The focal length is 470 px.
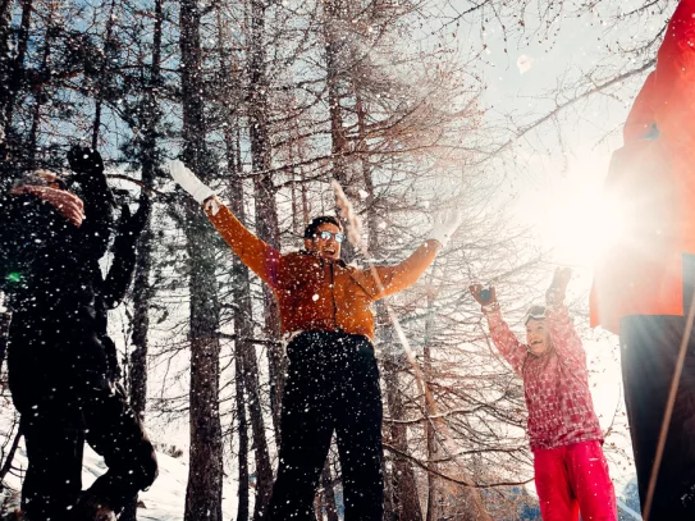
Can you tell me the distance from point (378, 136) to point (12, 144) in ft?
12.1

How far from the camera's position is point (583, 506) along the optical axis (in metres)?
2.65

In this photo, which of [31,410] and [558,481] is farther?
[558,481]

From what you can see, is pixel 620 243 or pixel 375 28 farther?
pixel 375 28

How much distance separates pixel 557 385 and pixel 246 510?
528 inches

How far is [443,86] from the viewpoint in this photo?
246 inches

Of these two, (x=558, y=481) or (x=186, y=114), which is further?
(x=186, y=114)

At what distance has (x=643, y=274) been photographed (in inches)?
60.2

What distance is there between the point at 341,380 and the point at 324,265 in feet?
2.36

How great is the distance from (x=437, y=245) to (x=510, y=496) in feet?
21.8

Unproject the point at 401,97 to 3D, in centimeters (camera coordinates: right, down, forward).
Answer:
(76, -229, 658)

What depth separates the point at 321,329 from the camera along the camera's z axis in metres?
2.56

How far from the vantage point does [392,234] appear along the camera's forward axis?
337 inches

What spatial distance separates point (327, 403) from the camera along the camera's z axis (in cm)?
236

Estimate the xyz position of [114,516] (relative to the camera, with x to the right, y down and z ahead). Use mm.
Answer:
(-1026, 1130, 2108)

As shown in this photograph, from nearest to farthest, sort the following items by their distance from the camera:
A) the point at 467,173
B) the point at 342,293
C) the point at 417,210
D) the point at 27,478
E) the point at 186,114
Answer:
1. the point at 27,478
2. the point at 342,293
3. the point at 186,114
4. the point at 467,173
5. the point at 417,210

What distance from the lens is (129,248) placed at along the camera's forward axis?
8.81 ft

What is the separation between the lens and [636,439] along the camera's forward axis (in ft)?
4.61

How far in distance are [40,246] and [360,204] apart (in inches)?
215

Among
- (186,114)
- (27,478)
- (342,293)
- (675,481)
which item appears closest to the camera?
(675,481)

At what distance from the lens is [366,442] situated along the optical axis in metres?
2.32

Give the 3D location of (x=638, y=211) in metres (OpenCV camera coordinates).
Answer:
(1.01, -0.17, 1.59)

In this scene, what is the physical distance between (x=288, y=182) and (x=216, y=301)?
5.42ft
